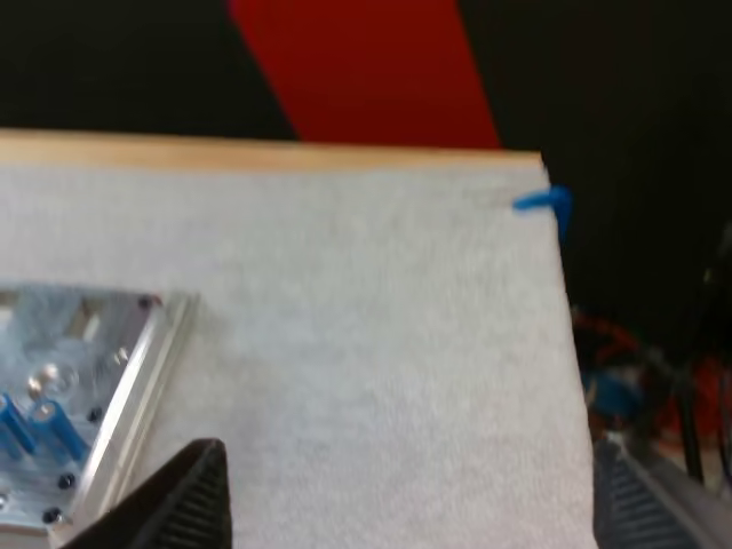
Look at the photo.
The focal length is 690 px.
Question: At what distance from the camera does the blue cylinder at (49,422) appear? Roughly is fine.
Answer: That's 42 centimetres.

Question: Longest visible extent of the blue cylinder at (49,422)? Roughly is fine.
Answer: Roughly 4 centimetres at its longest.

Question: To grasp the blue cylinder at (49,422), what opening width is needed? Roughly is fine.
Answer: About 2 centimetres across.

